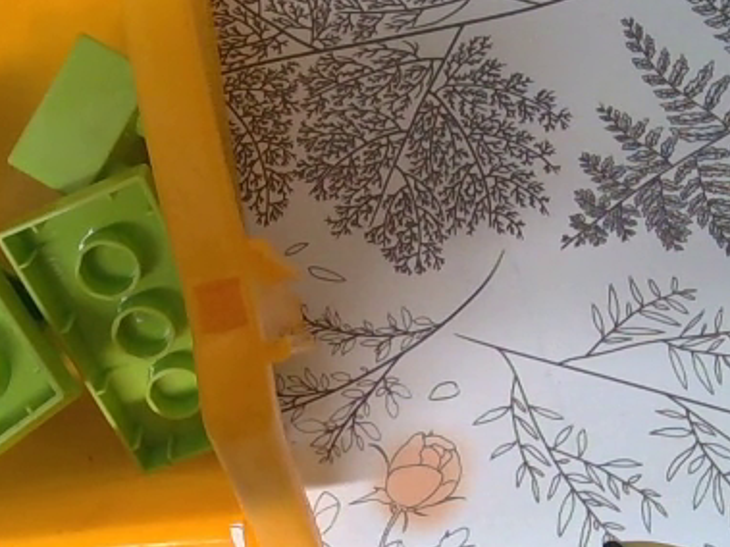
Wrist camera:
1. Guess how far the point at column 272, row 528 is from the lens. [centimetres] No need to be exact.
12cm
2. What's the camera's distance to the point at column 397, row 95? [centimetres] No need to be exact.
18cm
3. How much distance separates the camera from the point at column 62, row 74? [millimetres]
153mm
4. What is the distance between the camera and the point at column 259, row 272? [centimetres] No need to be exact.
11cm
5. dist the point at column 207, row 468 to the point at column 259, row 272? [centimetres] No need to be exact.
7cm
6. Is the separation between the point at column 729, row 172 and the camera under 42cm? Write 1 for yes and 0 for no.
1
